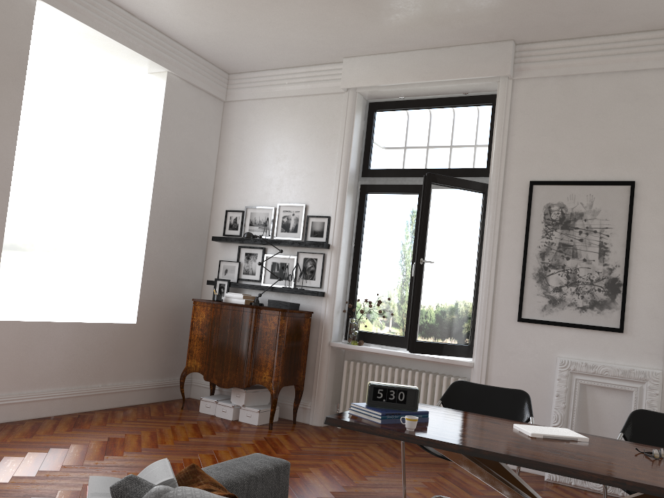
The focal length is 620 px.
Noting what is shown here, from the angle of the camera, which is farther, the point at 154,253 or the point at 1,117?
the point at 154,253

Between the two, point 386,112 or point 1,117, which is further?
point 386,112

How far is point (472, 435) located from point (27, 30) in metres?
4.87

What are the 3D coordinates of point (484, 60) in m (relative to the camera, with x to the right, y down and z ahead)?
(1.48, -1.82, 6.04)

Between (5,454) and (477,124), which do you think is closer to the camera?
(5,454)

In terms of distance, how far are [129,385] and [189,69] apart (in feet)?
11.7

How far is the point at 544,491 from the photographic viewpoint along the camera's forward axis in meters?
4.95

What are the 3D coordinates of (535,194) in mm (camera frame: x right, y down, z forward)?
(1896, -504, 5790)

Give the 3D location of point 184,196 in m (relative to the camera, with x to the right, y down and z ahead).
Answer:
(-1.71, -0.60, 7.12)

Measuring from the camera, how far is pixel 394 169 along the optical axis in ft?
22.2

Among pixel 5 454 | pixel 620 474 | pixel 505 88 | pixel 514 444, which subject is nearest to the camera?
pixel 620 474

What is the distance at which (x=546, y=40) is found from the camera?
589 cm

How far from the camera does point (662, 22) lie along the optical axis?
5.33m

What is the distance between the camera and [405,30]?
597 centimetres

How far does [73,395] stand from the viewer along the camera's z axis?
5851 mm

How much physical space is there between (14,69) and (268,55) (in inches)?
107

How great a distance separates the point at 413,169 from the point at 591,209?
1.90m

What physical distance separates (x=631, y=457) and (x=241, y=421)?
13.7 ft

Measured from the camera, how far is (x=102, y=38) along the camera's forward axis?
6048 millimetres

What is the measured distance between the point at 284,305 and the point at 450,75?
288 centimetres

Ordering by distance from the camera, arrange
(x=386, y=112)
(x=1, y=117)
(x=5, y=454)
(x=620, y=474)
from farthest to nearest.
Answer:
(x=386, y=112)
(x=1, y=117)
(x=5, y=454)
(x=620, y=474)

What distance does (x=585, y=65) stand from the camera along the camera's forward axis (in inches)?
225

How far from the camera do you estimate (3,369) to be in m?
5.22
